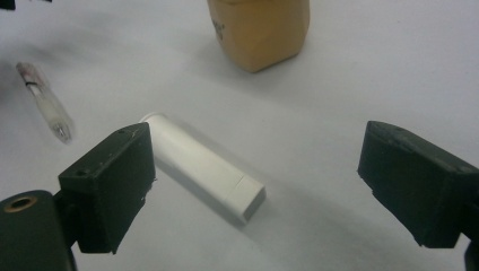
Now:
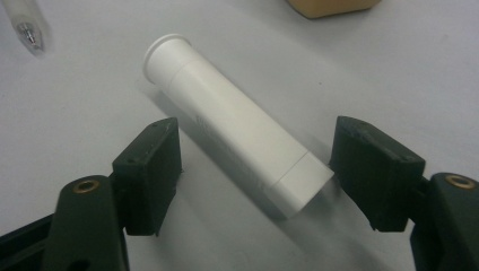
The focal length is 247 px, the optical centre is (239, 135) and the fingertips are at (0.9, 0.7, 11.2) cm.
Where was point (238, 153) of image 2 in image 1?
[200, 184]
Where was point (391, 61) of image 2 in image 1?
[316, 92]
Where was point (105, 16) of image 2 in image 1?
[109, 104]
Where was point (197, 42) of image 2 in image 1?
[174, 109]
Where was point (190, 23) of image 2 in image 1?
[168, 96]
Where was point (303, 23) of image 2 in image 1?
[248, 77]
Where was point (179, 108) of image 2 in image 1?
[160, 161]
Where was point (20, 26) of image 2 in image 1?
[55, 126]
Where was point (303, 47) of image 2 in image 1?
[249, 96]
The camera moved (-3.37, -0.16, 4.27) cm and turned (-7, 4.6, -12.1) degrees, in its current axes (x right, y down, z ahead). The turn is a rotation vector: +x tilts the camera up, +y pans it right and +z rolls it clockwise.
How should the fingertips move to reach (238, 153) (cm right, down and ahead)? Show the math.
Match in image 1: (200, 184)
Lens distortion: small
Without the rotation = (200, 184) rotated by (7, -4.6, 12.1) degrees = (174, 143)
Parallax in x = 174 − 238 = -64 px
Pixels from centre = 174 − 239 = -65 px
Depth = (focal length × move right − pixels from centre × move ahead) ÷ parallax = (247 × (-3.37) − (-65) × 4.27) ÷ (-64) = (-832.39 − (-277.55)) ÷ (-64) = -554.84 ÷ (-64) = 8.7 cm
Right of the camera = (x − centre x) × depth ÷ focal length = (238 − 239) × 8.7 ÷ 247 = 0.0 cm
Down from the camera = (y − centre y) × depth ÷ focal length = (153 − 135) × 8.7 ÷ 247 = 0.6 cm
Offset = (right, down, depth) − fingertips = (0.0, 0.6, 8.7) − (0.9, 0.7, 11.2) = (-0.9, -0.1, -2.5) cm
If I closed now, would that point be between the fingertips? yes
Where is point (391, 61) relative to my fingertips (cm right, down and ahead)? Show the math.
Match in image 1: (316, 92)
Lens distortion: small
Without the rotation = (316, 92) rotated by (7, -4.6, 12.1) degrees = (307, 77)
Parallax in x = 307 − 391 = -84 px
Pixels from centre = 307 − 239 = 68 px
Depth = (focal length × move right − pixels from centre × move ahead) ÷ parallax = (247 × (-3.37) − 68 × 4.27) ÷ (-84) = (-832.39 − 290.36) ÷ (-84) = -1122.75 ÷ (-84) = 13.4 cm
Right of the camera = (x − centre x) × depth ÷ focal length = (391 − 239) × 13.4 ÷ 247 = 8.2 cm
Down from the camera = (y − centre y) × depth ÷ focal length = (61 − 135) × 13.4 ÷ 247 = -4.0 cm
Offset = (right, down, depth) − fingertips = (8.2, -4.0, 13.4) − (0.9, 0.7, 11.2) = (7.3, -4.7, 2.2) cm
If I closed now, would that point be between the fingertips? no
